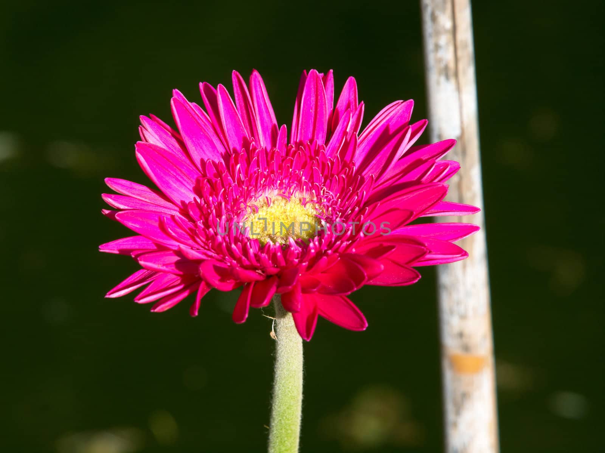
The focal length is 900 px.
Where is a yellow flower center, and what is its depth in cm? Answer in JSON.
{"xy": [283, 221], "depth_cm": 26.2}
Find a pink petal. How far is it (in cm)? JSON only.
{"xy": [440, 231], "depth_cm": 22.3}
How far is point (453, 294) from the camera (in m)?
0.27
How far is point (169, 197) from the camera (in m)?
0.23
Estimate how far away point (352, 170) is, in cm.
23.7
